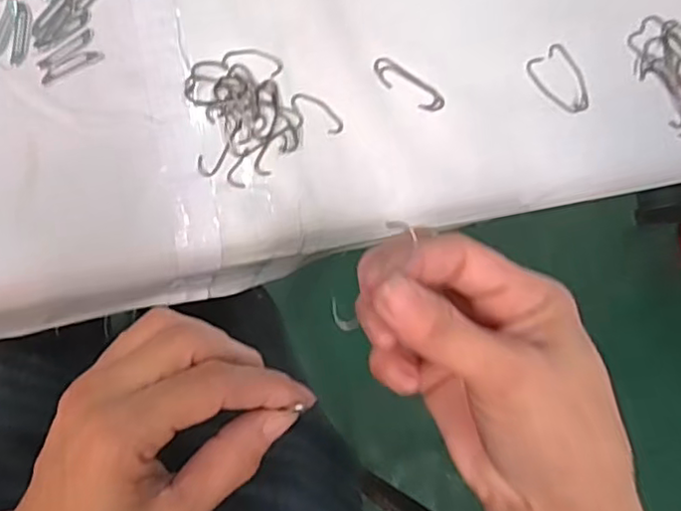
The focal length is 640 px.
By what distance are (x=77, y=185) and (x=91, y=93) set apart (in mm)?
49

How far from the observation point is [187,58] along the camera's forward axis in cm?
33.8

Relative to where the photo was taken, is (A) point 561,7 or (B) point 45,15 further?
(A) point 561,7

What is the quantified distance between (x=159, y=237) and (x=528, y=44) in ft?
0.808

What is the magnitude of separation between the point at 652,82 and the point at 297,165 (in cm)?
22.8

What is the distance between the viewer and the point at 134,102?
1.071 ft

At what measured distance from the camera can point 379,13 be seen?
0.382m

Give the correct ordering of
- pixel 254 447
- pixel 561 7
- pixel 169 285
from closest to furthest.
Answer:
1. pixel 254 447
2. pixel 169 285
3. pixel 561 7

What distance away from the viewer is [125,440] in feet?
0.667

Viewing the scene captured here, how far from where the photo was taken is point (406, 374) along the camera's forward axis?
0.258 metres

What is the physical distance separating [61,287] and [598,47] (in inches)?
13.63

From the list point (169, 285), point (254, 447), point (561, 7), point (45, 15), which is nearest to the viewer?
point (254, 447)

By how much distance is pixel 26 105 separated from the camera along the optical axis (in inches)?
12.08

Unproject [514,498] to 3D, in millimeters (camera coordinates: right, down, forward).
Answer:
(58, 88, 255)

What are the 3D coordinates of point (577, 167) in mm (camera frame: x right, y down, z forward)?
(131, -52, 432)

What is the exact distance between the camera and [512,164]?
0.417 metres

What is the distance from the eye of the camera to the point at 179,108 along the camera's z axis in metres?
0.335

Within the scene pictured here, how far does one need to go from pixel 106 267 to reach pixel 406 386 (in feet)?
0.563

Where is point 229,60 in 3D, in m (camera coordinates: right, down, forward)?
(-0.063, -0.106, 0.348)

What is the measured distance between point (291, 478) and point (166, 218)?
204 millimetres

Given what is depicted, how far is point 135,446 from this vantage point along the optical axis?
0.673 feet

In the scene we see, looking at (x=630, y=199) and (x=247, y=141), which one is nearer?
(x=247, y=141)

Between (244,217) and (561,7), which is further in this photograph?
(561,7)
